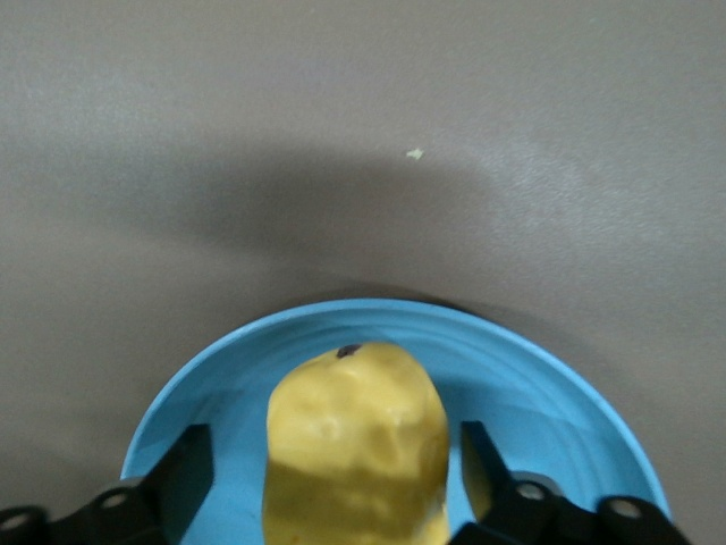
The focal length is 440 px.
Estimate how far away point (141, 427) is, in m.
0.155
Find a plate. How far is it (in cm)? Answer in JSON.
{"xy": [548, 420], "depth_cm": 14.8}
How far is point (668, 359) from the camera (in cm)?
15.0
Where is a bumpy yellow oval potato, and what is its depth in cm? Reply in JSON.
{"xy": [359, 430], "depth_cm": 12.0}
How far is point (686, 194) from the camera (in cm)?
14.1
